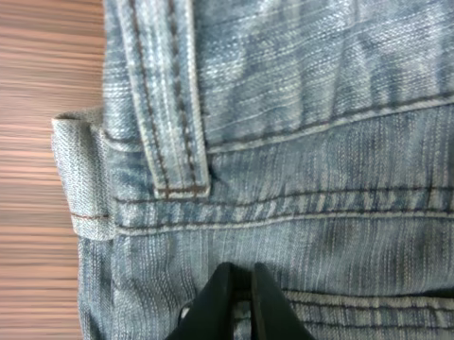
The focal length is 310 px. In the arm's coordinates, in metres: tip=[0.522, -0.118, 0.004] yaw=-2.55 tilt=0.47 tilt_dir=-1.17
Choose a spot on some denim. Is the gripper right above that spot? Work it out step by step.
Denim: at (311, 141)
Where the gripper would land: (240, 278)
Gap right in the image ≈ 0.023 m
Gap up in the image ≈ 0.043 m
Image right, in the arm's axes = (cos(yaw), sin(yaw)) = (cos(-2.55), sin(-2.55)) = (-0.830, -0.558)
Image up, in the arm's axes = (-sin(yaw), cos(yaw)) = (0.558, -0.830)
Move = gap right * image right + gap up * image up = 0.023 * (-0.830, -0.558) + 0.043 * (0.558, -0.830) = (0.005, -0.049) m
Target = tip + move = (0.522, -0.118) + (0.005, -0.049) = (0.527, -0.167) m
Length of the move = sqrt(0.005^2 + (-0.049)^2) = 0.049 m
Lined up (within 0.02 m)? 0.049 >= 0.02, so no
